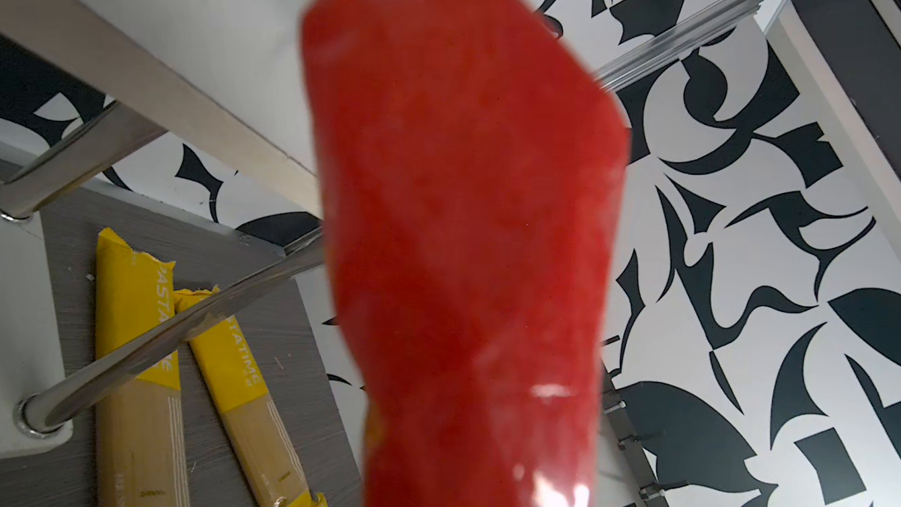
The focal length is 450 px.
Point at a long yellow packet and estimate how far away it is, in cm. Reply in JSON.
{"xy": [228, 368], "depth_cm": 56.2}
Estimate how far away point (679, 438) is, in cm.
74.3
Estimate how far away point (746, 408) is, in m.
0.725
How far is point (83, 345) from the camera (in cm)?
42.9
